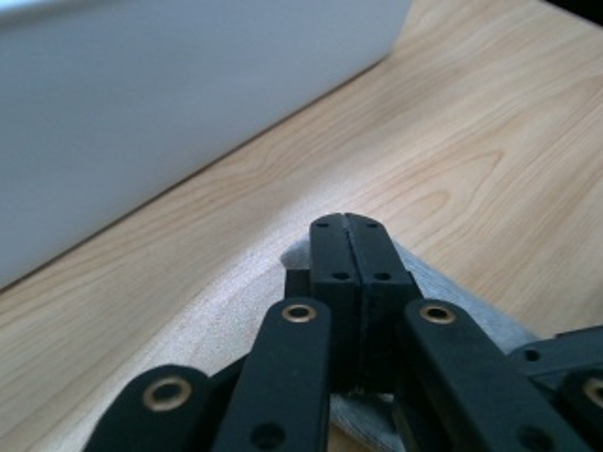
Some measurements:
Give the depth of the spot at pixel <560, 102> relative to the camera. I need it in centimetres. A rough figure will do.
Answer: 24 cm.
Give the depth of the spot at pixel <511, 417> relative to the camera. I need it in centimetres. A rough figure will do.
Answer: 5 cm.
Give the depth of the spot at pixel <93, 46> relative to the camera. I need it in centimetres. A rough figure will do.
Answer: 9 cm.
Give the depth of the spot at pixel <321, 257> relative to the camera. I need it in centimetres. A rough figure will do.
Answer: 9 cm.
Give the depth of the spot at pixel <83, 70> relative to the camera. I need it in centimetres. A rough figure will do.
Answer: 10 cm.
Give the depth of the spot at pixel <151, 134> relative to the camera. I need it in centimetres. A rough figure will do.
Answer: 13 cm.
